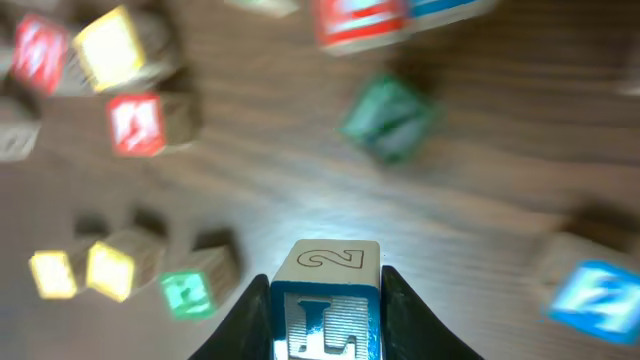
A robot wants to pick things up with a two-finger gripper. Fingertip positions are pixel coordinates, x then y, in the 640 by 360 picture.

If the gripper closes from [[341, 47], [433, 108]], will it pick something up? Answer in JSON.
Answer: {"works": false, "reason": "blocked"}

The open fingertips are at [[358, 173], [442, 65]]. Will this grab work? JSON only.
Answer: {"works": true}

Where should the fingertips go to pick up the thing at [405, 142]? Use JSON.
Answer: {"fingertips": [[346, 89], [437, 148]]}

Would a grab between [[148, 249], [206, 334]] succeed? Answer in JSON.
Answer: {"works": false, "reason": "slips"}

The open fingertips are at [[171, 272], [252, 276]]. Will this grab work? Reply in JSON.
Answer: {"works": true}

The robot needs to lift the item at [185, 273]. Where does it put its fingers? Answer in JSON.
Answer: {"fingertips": [[190, 216], [232, 328]]}

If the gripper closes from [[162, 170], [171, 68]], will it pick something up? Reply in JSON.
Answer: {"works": false, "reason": "blocked"}

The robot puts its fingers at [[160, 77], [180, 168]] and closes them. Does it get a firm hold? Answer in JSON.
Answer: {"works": false, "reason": "blocked"}

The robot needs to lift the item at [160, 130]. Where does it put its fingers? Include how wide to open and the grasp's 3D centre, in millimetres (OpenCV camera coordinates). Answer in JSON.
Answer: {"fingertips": [[150, 157], [192, 88]], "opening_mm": 53, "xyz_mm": [-86, -32, 190]}

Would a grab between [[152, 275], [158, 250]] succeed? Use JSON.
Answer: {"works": false, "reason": "too_narrow"}

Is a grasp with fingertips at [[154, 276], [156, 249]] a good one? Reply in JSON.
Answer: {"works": false, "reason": "too_narrow"}

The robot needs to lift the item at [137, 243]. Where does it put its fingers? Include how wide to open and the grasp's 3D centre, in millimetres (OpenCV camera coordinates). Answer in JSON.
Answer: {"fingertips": [[131, 299], [150, 206]], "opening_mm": 78, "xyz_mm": [-120, 53, 219]}

